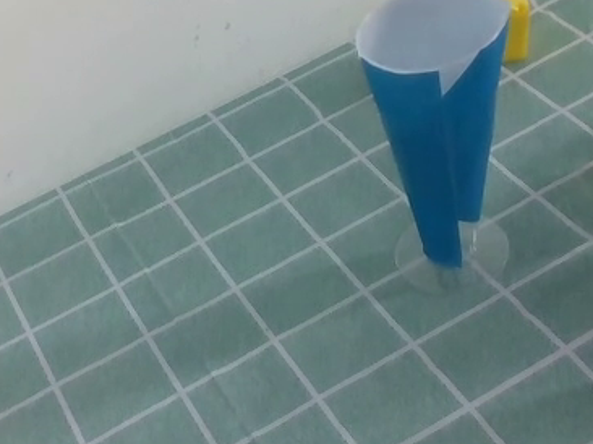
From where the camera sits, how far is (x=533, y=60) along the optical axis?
0.556 m

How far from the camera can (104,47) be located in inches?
20.84

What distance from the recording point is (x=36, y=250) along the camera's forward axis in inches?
20.62

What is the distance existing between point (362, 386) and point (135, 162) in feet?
0.698

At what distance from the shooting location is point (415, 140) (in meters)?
0.389

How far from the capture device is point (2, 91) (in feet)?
1.686

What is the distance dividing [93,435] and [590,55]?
0.332 metres

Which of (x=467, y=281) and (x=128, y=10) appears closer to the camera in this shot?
(x=467, y=281)

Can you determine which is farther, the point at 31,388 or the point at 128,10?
the point at 128,10

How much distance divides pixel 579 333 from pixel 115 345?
21.0 centimetres

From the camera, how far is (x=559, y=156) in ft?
1.631

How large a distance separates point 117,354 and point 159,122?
165mm

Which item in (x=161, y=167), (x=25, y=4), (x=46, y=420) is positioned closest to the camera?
(x=46, y=420)

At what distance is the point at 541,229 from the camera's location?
0.465m

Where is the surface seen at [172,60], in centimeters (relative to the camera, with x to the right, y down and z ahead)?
(-6.9, -9.0, 55.4)

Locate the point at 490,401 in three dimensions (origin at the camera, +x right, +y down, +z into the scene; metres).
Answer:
(0.079, 0.073, 0.402)

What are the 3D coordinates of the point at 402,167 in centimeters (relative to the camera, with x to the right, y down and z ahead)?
(4.4, -2.3, 41.2)

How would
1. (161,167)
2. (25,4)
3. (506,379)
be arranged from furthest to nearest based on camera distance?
(161,167), (25,4), (506,379)

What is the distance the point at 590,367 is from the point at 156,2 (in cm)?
29.0

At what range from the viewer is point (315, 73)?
59.0cm

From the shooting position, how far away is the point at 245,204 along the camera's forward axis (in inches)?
20.38

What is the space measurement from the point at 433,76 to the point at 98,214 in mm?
241
